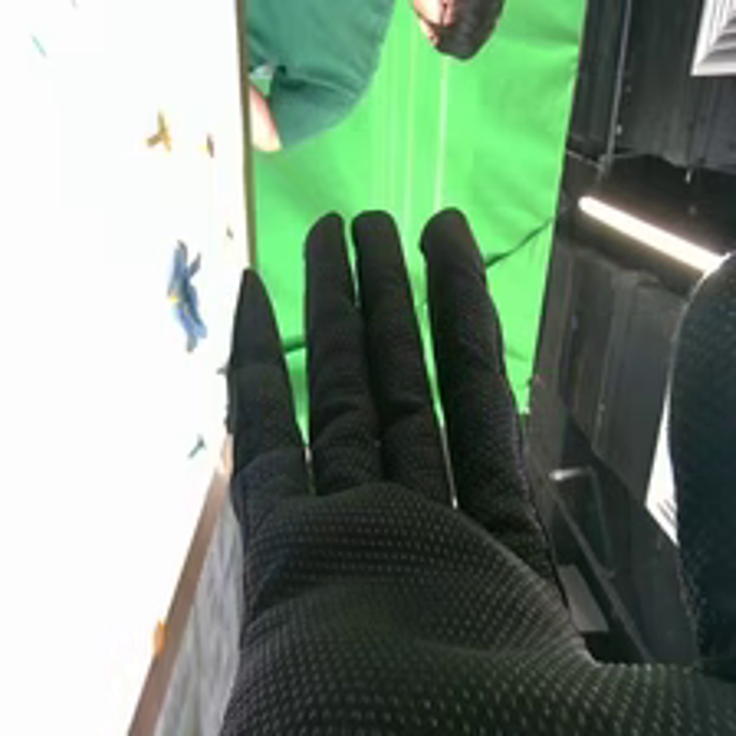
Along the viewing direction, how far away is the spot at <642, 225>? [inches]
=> approx. 63.1 inches
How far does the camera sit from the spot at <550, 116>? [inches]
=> approx. 49.0 inches
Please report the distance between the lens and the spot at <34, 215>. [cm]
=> approx. 15.1 centimeters
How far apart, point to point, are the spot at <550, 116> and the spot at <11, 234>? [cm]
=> approx. 140.0 centimeters
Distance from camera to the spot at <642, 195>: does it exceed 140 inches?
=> nope
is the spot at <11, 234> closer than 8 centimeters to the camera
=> nope
